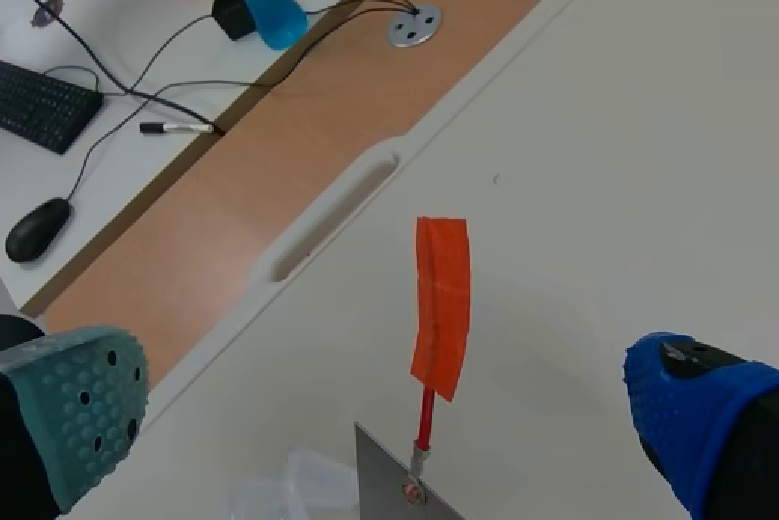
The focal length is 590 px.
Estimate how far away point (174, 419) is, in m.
0.322
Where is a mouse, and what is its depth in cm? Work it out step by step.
Pixel: (36, 228)
Opposite edges: (10, 258), (67, 201)
Span in pixels = √((67 - 10)² + (258 - 201)²) = 81 px
Real span ≈ 10.8 cm
Depth = focal length × real span / span in pixels = 590 × 10.8 / 81 = 78.7 cm
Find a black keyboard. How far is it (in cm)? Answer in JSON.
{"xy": [30, 103], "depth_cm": 96.5}
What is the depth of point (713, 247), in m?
0.268
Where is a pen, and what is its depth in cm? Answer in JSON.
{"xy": [180, 127], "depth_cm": 80.8}
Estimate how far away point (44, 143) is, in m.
0.902
